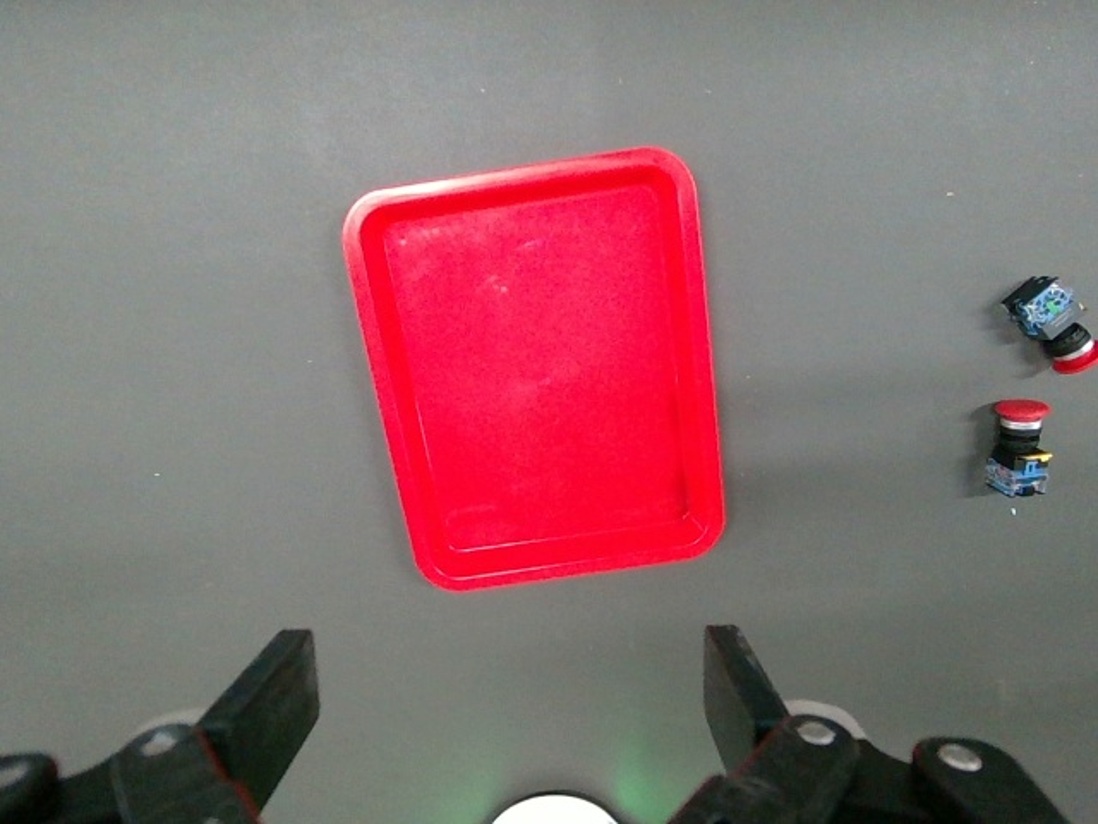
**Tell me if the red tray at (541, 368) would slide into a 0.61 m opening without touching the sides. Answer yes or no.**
Yes

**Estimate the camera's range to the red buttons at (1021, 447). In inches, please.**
21.6 in

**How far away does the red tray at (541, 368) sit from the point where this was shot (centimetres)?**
54.9 cm

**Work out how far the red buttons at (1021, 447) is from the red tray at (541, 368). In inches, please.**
15.9 in

